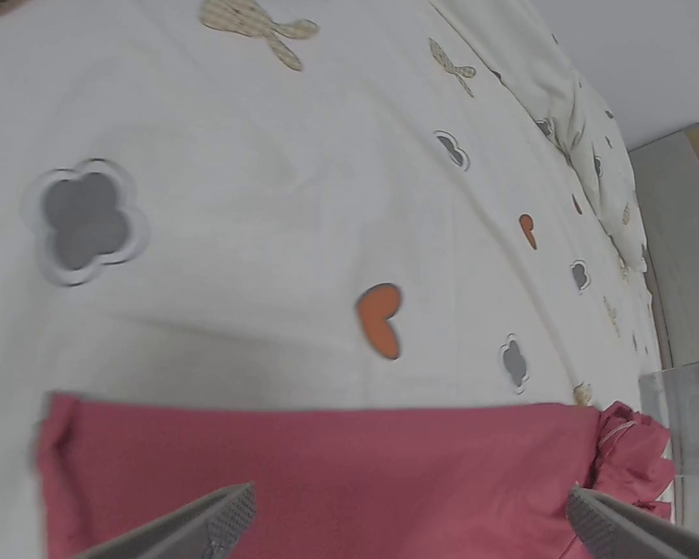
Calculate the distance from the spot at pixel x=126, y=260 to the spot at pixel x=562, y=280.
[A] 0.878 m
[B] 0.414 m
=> [B] 0.414 m
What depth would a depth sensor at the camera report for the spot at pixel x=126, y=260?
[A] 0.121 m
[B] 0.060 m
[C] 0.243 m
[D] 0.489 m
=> [A] 0.121 m
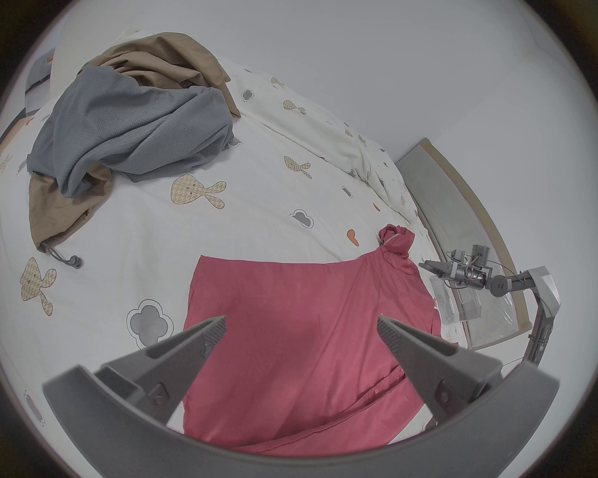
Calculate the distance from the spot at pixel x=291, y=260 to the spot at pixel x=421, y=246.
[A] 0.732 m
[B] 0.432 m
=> [A] 0.732 m
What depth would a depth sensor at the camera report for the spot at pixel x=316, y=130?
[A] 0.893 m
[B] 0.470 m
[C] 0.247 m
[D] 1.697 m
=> [B] 0.470 m
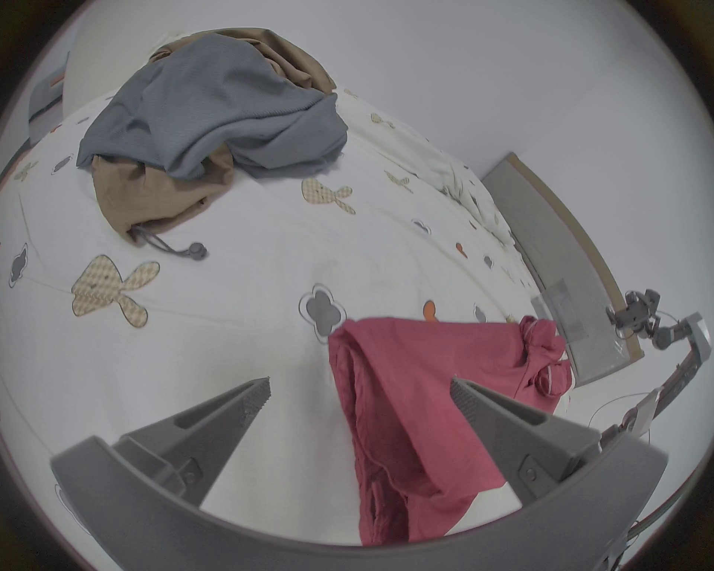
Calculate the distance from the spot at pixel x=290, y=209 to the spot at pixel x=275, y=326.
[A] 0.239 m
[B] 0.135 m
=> [B] 0.135 m
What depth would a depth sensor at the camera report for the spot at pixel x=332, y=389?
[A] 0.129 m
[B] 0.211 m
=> [A] 0.129 m
